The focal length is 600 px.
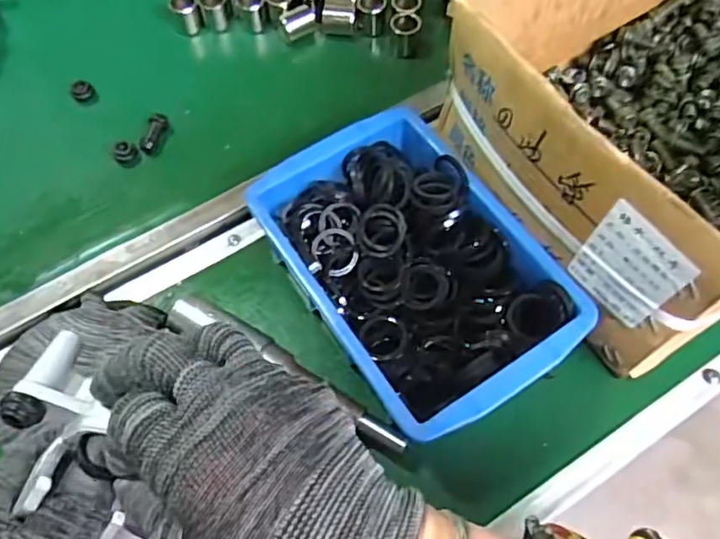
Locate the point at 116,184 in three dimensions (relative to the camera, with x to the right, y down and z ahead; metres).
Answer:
(-0.189, -0.066, 0.463)

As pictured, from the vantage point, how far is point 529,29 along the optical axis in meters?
0.405

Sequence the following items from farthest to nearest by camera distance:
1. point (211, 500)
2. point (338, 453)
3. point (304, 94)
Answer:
1. point (304, 94)
2. point (338, 453)
3. point (211, 500)

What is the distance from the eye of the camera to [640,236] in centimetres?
30.5

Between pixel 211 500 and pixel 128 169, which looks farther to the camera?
pixel 128 169

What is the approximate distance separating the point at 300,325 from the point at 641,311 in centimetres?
21.6

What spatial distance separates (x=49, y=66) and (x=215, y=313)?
0.981 ft

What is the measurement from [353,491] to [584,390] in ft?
0.787

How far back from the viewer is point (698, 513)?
1.035 metres

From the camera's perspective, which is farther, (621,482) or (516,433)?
(621,482)

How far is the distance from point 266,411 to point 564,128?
21.1cm

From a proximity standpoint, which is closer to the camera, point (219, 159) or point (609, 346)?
point (609, 346)

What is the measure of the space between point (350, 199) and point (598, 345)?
18.9cm

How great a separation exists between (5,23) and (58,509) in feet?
1.615

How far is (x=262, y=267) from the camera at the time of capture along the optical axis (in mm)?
444

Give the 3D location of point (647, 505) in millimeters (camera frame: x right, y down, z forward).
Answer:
(491, 404, 1046)

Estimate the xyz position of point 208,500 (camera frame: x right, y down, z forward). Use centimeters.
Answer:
(-4.8, 7.3, 18.9)

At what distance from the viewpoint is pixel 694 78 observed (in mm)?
478

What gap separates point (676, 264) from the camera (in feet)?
0.971

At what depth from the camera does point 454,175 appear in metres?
0.405

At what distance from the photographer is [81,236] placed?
446 mm

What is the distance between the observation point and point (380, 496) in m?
0.220

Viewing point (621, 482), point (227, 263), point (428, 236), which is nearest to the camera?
point (428, 236)
